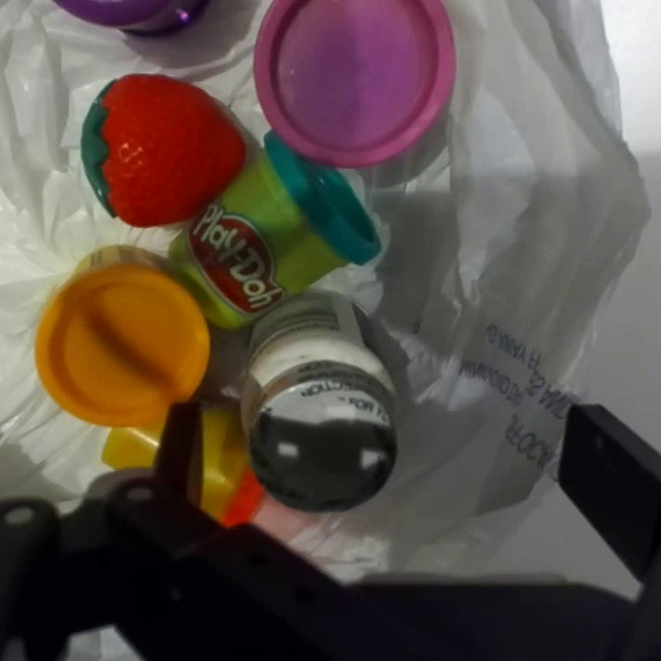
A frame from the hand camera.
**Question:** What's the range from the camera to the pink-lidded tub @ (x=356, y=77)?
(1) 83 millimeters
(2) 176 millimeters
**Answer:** (2) 176 millimeters

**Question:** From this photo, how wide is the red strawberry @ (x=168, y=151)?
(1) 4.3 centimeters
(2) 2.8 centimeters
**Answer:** (1) 4.3 centimeters

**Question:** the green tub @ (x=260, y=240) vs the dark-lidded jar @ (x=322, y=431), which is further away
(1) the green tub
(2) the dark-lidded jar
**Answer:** (1) the green tub

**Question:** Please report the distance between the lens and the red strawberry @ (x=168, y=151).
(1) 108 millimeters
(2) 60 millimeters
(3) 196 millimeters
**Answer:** (3) 196 millimeters

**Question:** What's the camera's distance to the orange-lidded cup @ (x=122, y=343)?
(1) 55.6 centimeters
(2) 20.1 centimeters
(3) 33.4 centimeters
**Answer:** (2) 20.1 centimeters

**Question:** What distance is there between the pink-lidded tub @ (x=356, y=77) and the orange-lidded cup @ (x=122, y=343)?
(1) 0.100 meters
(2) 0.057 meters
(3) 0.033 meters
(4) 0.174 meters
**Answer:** (1) 0.100 meters

